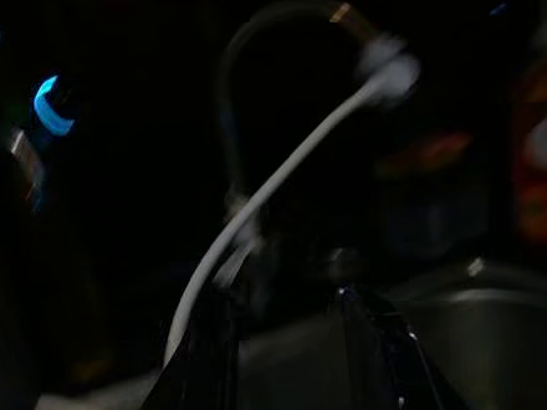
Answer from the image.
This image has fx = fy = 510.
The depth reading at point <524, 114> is 557 mm.
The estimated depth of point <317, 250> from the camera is 635 mm.
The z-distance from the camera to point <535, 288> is 543 mm.
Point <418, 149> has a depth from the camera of 586 mm.
